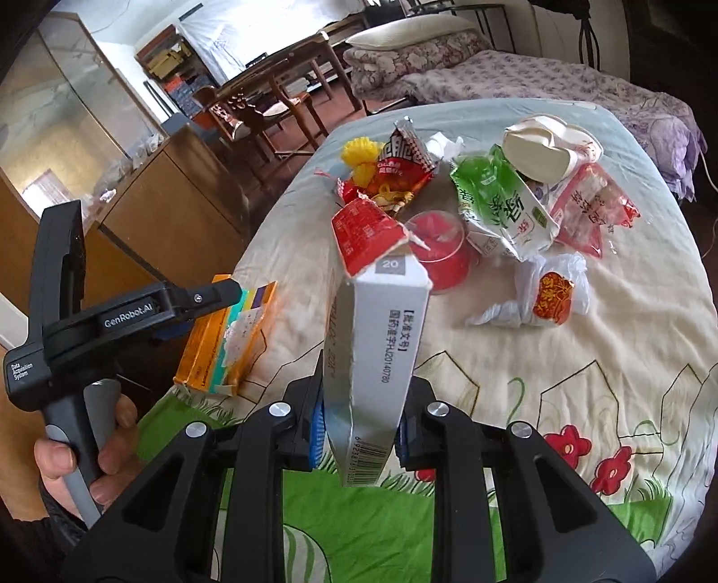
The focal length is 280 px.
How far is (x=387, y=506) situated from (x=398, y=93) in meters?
1.423

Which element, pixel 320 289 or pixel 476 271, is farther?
pixel 320 289

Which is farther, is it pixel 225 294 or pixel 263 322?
pixel 263 322

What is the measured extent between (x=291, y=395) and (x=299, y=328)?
118mm

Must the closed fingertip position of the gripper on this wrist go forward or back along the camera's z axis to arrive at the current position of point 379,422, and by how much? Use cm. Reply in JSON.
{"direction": "back", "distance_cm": 5.6}

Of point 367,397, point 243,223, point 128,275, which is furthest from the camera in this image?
point 243,223

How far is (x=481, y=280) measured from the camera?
0.168 meters

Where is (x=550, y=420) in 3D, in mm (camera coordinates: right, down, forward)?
(99, 69, 106)

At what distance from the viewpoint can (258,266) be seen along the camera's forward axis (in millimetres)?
280

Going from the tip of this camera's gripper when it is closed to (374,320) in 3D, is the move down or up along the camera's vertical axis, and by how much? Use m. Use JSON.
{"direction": "up", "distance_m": 0.029}

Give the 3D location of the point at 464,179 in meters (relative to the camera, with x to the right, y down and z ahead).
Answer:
(0.083, -0.086, 0.195)

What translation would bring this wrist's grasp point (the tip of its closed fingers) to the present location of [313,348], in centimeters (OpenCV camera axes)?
(-3.4, 0.6, 6.0)

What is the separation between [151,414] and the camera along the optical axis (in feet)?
0.592

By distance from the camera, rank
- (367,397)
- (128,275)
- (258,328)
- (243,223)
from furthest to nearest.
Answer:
1. (243,223)
2. (128,275)
3. (258,328)
4. (367,397)

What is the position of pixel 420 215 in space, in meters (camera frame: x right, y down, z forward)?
(0.041, -0.049, 0.179)

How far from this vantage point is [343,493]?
4.63 inches

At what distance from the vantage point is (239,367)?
185 millimetres

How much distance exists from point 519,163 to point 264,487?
0.717 feet

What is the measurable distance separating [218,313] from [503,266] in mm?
223

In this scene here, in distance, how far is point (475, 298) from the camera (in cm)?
16.4

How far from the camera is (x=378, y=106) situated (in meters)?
1.659

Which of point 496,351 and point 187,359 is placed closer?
point 496,351

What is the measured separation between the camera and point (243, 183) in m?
1.815

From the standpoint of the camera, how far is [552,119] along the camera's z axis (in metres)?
0.165

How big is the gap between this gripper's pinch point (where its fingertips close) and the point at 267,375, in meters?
0.092

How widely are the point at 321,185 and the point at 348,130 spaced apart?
0.149 m
